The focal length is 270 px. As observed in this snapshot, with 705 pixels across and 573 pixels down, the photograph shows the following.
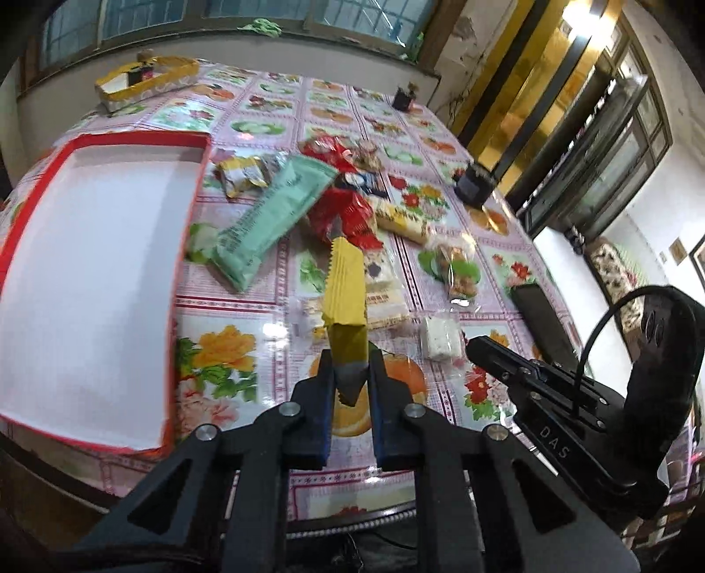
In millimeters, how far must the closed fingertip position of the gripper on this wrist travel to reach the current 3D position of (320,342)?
61

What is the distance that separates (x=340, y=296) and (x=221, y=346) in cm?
11.6

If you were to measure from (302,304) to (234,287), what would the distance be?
55 millimetres

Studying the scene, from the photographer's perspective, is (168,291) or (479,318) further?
(479,318)

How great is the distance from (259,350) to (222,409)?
0.157 feet

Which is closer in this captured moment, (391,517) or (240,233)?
(391,517)

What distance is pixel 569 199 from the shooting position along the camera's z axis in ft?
4.544

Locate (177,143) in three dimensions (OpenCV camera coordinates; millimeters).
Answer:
(-185, -158, 216)

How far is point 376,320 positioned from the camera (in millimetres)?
195

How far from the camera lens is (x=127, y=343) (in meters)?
0.128

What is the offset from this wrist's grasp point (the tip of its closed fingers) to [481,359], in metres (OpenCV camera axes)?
(0.086, 0.010, 0.026)

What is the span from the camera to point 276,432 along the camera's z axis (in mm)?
67

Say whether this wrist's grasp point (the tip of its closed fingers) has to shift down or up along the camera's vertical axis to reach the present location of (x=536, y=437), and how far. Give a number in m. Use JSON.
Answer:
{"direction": "down", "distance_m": 0.030}

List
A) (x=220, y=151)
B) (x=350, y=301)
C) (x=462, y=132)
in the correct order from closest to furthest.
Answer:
(x=350, y=301), (x=220, y=151), (x=462, y=132)

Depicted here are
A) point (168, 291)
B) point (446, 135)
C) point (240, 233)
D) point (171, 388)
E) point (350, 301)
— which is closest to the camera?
point (350, 301)

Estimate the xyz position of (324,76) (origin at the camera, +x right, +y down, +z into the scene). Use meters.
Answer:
(-0.126, -1.068, 1.033)

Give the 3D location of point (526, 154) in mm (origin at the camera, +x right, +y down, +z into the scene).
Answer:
(1077, -830, 1236)

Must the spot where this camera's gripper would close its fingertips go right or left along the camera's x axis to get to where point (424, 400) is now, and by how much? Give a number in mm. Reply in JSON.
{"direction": "right", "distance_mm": 54}

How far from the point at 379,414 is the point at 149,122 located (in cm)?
42.8

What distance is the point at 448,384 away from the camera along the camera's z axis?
19.5 centimetres

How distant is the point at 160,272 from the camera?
161 millimetres

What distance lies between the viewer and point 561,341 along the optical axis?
25.7 cm

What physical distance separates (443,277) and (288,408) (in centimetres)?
22.3

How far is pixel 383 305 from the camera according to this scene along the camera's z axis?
20.3cm

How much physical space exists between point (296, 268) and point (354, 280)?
13.3 cm

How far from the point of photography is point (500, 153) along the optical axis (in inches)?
47.92

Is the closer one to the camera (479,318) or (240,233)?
(240,233)
